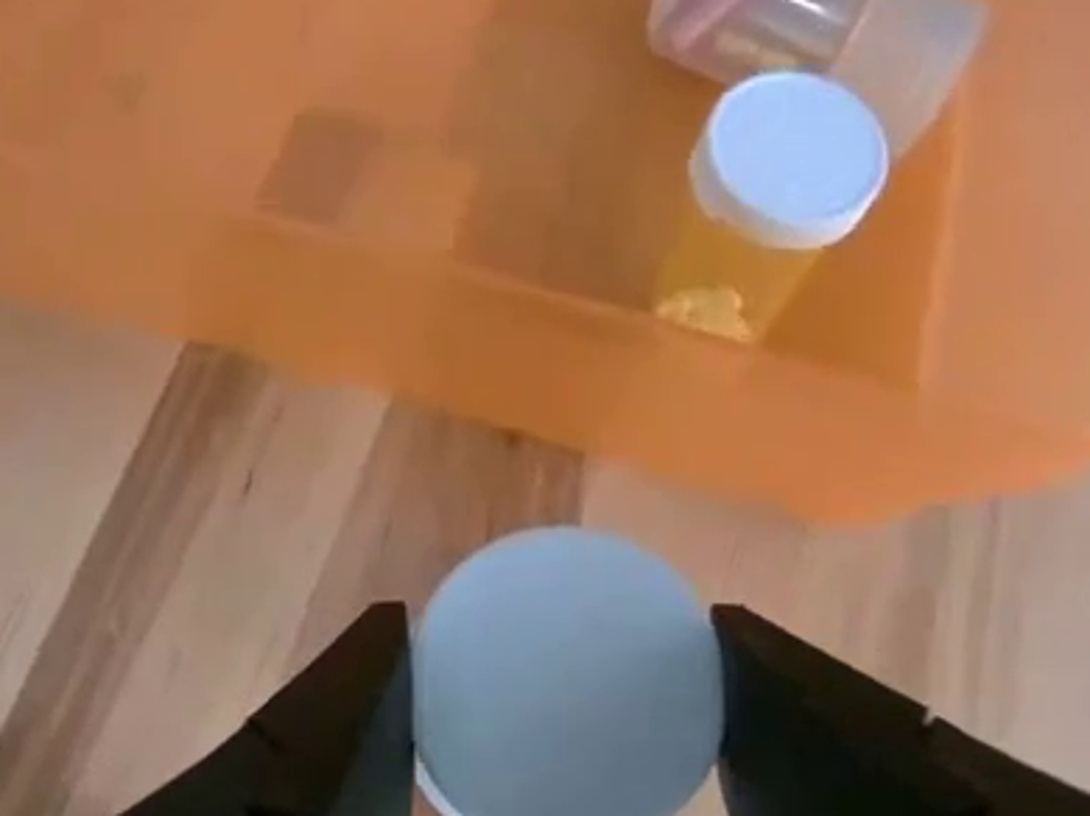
So how far away from us is the cap at x=792, y=149 in this picture?
roughly 129mm
How wide does the cap at x=792, y=149 measure?
roughly 26mm
